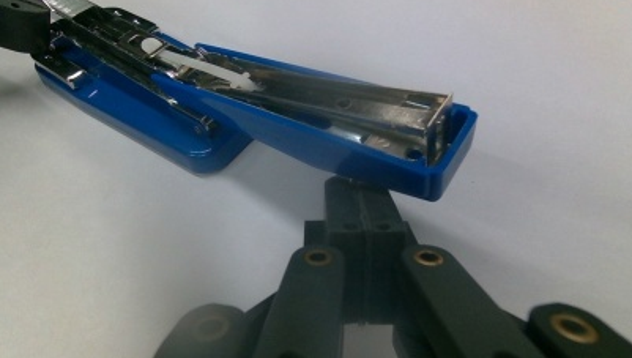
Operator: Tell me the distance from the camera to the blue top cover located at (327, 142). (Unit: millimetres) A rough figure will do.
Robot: 81 millimeters
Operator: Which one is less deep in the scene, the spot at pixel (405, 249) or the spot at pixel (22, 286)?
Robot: the spot at pixel (405, 249)
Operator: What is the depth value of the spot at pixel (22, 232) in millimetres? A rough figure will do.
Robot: 132 millimeters
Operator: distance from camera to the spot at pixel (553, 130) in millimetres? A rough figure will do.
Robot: 141 millimeters
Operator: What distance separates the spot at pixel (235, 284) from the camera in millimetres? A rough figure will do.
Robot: 114 millimeters
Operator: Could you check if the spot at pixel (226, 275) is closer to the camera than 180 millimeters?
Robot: yep
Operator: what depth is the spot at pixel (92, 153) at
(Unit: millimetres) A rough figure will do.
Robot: 152 millimeters
